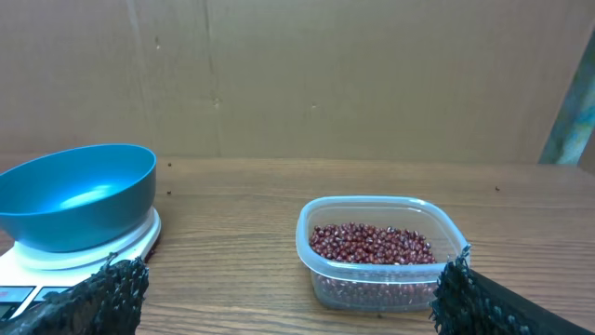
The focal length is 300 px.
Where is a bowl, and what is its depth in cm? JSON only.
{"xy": [368, 288], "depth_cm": 26.0}
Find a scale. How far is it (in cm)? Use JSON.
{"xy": [40, 273], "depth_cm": 30.6}
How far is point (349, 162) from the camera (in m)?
0.61
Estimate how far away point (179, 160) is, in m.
0.62
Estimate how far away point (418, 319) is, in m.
0.29
